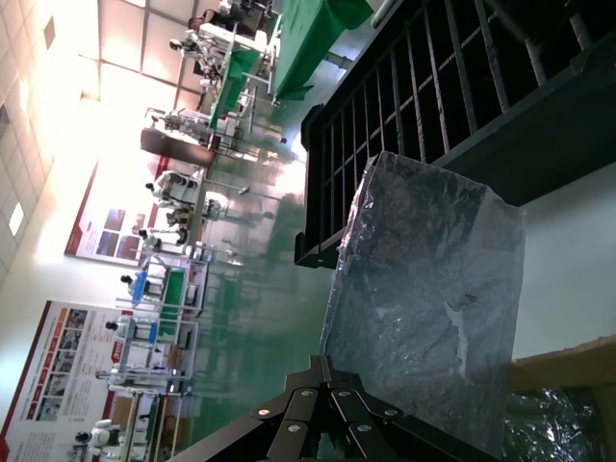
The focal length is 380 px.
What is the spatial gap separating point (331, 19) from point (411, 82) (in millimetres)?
1151

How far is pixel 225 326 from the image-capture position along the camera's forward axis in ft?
16.73

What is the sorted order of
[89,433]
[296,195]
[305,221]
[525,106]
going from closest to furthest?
1. [525,106]
2. [305,221]
3. [296,195]
4. [89,433]

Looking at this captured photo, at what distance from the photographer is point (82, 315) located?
276.18 inches

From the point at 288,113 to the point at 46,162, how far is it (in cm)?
548.0

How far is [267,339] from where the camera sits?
3.50 metres

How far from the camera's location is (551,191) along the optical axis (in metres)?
0.43

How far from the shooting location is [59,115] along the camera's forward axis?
23.824 feet

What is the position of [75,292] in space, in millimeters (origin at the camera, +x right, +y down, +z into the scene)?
(-4362, 1193, 7103)

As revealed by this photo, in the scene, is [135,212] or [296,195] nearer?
[296,195]

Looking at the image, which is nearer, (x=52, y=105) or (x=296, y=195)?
(x=296, y=195)

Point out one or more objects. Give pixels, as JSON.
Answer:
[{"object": "packaging", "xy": [433, 308]}]

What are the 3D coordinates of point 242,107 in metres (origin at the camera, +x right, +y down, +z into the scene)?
(-1.168, -2.246, 6.949)

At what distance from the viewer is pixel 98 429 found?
602.0cm

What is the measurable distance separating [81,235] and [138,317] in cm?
218.3

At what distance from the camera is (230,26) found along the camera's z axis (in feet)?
19.66

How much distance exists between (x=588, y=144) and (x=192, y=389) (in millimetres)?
6911

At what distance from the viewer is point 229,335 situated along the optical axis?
4790 millimetres
